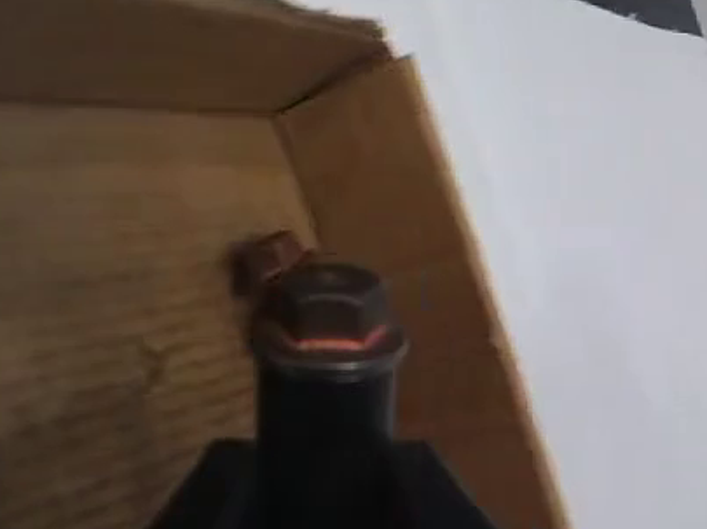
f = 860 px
Question: Please determine whether the cardboard box seen at column 13, row 329 is closer to the camera than the black sleeve seen at column 323, row 477. Return JSON.
Answer: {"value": false}

Question: Along the viewing direction, how far away is the held bolt seen at column 327, row 322 (inches)? Roughly is fine. Return JSON.
Answer: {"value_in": 4}

Question: Which one's nearer, the surface at column 559, row 182 or the surface at column 274, row 60? Return JSON.
Answer: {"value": "surface at column 274, row 60"}

